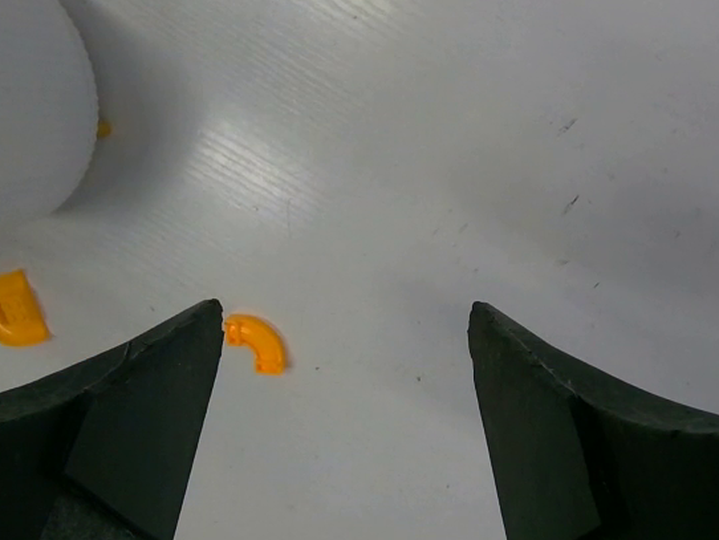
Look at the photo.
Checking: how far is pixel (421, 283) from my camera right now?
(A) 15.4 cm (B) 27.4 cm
(B) 27.4 cm
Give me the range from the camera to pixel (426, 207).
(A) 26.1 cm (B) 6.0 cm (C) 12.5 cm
(A) 26.1 cm
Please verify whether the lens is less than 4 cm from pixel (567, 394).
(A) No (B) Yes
(A) No
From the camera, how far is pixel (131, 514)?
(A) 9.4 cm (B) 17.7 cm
(A) 9.4 cm
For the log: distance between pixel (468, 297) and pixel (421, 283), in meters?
0.026 m
